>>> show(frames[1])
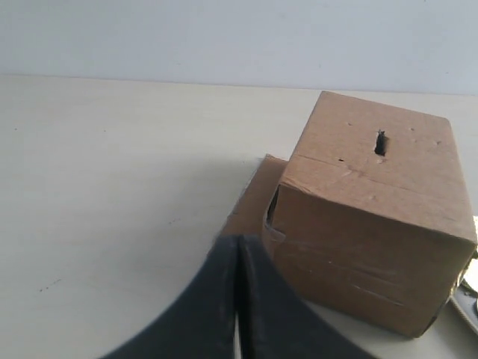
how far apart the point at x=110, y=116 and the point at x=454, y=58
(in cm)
61.5 cm

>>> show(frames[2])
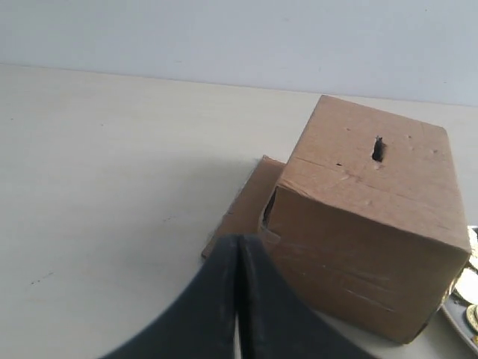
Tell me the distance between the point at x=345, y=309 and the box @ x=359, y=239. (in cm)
7.5 cm

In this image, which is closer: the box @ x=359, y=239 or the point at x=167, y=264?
the box @ x=359, y=239

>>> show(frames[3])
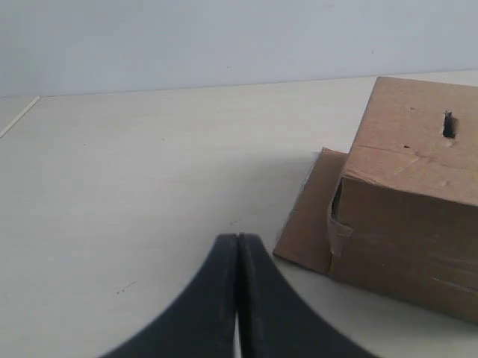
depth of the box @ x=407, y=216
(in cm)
24.5 cm

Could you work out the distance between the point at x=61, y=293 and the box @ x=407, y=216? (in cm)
29.1 cm

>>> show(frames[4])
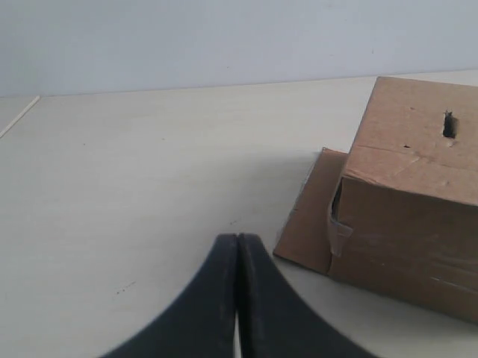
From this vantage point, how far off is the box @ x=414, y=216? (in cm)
24.3 cm

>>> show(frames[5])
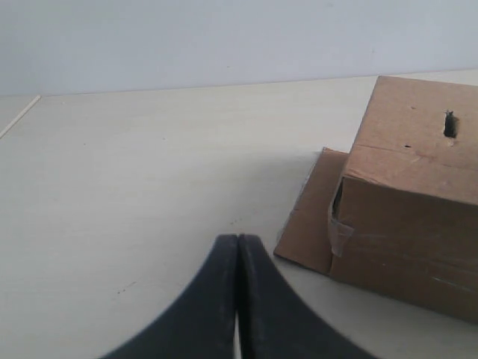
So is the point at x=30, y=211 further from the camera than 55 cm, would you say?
no

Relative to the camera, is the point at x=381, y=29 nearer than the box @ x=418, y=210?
no

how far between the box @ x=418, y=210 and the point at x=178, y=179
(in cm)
28.5 cm

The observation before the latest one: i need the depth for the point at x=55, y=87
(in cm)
68.5 cm

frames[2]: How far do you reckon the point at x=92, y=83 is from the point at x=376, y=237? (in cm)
53.2 cm

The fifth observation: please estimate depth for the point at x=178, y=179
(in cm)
45.2 cm

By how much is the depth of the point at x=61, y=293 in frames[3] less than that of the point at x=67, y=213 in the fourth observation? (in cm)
8.9 cm

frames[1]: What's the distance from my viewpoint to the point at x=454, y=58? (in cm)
68.3 cm

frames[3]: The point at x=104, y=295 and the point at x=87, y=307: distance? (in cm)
1.6 cm

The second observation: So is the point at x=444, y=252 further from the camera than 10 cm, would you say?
yes

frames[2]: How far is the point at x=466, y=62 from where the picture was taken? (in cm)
68.2 cm

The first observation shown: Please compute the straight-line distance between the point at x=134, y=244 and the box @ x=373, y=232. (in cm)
21.7 cm

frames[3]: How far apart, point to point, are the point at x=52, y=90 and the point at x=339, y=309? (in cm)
63.2 cm

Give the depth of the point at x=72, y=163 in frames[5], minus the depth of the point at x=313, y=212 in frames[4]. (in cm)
12.1 cm

